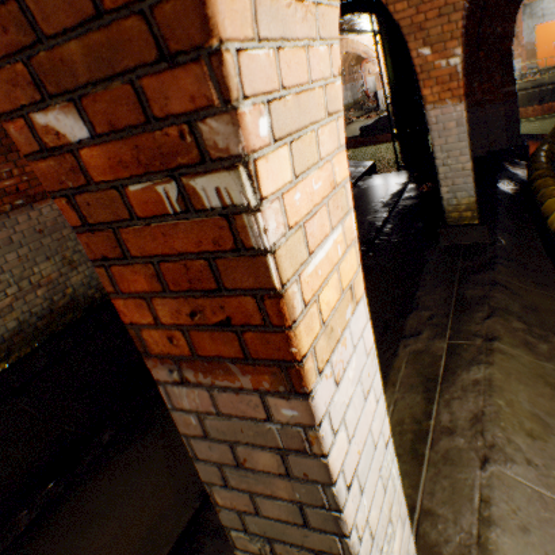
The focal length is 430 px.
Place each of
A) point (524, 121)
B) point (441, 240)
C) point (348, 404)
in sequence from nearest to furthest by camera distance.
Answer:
1. point (348, 404)
2. point (441, 240)
3. point (524, 121)

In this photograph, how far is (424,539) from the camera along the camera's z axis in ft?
8.31

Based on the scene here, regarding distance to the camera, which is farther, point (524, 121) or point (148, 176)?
point (524, 121)

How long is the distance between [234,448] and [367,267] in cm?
557

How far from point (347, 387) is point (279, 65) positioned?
84 centimetres

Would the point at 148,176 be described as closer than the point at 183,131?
No

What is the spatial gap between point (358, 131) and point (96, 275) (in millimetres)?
20131

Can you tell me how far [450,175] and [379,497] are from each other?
4791 millimetres

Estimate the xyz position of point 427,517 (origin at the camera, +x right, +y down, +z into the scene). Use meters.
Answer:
(0.86, 1.34, 2.63)

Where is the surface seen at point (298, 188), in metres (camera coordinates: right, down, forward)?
(0.05, -0.20, 0.93)

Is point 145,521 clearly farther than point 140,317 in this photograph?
Yes

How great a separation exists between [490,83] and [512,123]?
1.03m

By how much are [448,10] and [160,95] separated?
16.2 ft

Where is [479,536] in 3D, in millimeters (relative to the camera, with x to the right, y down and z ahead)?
(1086, 1356, 2450)

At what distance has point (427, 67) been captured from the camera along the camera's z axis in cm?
480

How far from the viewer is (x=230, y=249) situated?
2.89 ft

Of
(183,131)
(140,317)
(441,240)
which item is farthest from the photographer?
(441,240)

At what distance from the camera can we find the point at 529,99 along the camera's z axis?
18.5 m

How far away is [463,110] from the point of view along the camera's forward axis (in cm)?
489

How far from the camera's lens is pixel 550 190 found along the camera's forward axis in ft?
19.0

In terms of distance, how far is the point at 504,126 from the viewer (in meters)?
8.76

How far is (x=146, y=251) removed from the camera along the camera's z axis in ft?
3.25

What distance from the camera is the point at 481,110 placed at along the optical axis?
889cm
